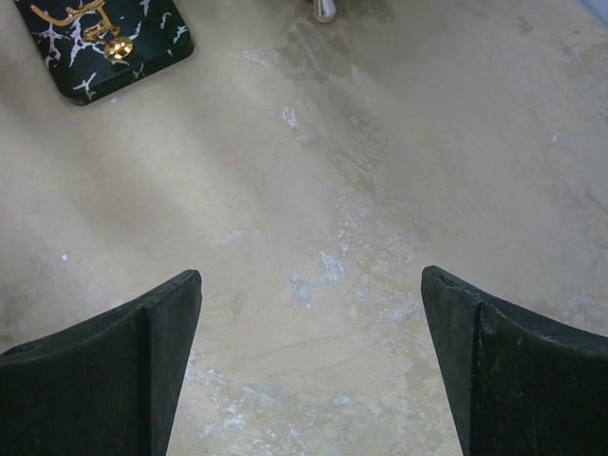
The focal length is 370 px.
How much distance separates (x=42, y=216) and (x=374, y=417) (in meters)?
0.375

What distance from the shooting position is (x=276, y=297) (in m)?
0.361

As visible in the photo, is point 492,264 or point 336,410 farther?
point 492,264

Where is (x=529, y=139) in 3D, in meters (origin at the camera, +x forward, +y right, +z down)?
(0.398, 0.237, -0.101)

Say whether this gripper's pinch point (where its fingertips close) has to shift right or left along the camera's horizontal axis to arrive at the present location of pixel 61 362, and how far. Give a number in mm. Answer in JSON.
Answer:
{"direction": "left", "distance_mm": 45}

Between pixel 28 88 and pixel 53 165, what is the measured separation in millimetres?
88

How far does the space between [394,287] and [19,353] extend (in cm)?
33.0

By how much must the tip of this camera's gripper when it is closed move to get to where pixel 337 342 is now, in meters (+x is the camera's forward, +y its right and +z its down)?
(0.208, 0.028, 0.089)

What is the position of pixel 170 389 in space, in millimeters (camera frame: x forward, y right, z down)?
(118, -44, 50)

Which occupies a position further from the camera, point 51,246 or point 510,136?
point 510,136

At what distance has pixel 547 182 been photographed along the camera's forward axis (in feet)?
1.287

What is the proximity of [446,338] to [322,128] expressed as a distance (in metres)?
0.304

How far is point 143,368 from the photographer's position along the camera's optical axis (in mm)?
100

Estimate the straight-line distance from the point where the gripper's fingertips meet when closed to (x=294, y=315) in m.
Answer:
0.219

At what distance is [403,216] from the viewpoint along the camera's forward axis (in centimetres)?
37.8

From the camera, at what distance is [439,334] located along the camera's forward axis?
0.420 feet

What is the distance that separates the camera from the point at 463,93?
402 mm

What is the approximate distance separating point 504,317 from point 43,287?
0.400 meters

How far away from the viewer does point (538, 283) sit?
0.376m

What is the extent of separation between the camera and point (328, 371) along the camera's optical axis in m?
0.353

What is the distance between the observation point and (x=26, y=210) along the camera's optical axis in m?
0.360

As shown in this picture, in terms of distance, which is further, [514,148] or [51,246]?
[514,148]

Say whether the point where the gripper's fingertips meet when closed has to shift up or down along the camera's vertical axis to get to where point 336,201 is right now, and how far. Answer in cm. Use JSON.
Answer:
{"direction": "up", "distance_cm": 4.7}

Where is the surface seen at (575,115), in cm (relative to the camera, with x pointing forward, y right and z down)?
(40.6, 29.2, -12.9)

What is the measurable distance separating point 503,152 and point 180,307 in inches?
15.09
